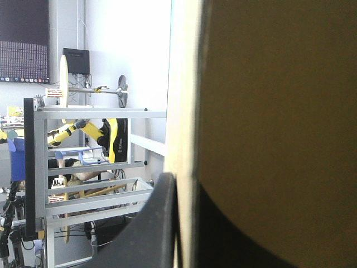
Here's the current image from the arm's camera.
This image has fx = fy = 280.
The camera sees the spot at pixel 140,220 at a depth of 0.08m.
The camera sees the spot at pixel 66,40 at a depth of 4.37m.
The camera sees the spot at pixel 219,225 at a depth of 0.08m.
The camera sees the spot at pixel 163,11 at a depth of 1.97m.
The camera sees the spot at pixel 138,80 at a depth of 2.36m.
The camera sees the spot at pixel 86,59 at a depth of 4.20m.
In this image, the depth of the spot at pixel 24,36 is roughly 4.10m.
